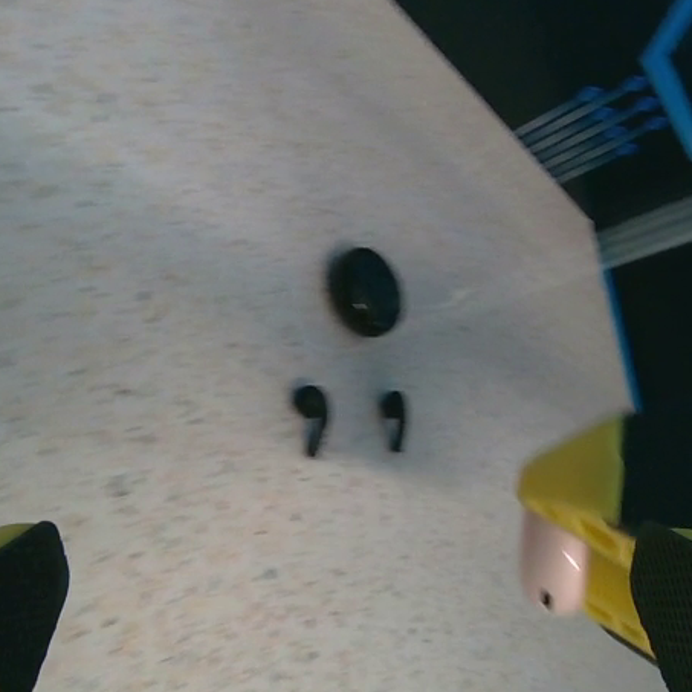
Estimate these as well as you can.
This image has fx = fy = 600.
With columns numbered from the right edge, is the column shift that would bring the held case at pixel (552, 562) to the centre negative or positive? positive
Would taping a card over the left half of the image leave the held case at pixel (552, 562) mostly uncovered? yes
